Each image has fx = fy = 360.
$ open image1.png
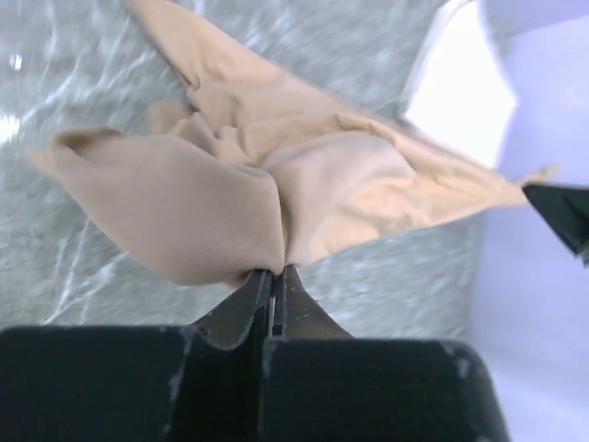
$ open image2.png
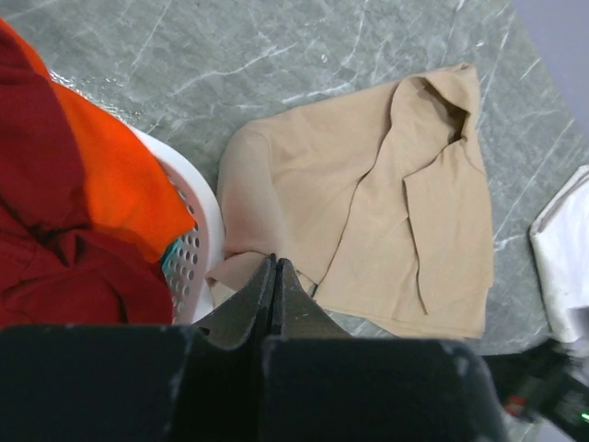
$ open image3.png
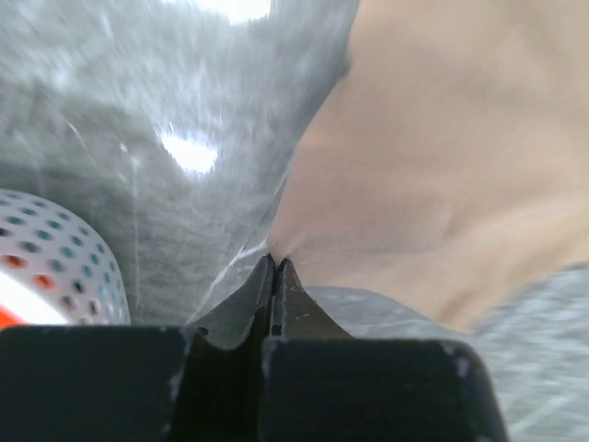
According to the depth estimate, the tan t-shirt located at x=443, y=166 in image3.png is 192 millimeters from the camera.
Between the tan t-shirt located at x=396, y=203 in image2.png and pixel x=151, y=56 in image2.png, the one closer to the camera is pixel x=151, y=56 in image2.png.
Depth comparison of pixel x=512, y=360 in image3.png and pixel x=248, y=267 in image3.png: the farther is pixel x=512, y=360 in image3.png.
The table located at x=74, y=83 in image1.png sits 293 millimeters from the camera.
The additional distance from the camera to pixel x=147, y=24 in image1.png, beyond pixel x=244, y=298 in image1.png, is 218 millimeters.
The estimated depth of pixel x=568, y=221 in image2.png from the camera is 605 millimeters.
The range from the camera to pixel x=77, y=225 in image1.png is 309 millimeters.
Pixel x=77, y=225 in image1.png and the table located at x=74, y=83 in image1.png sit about 118 millimeters from each other.
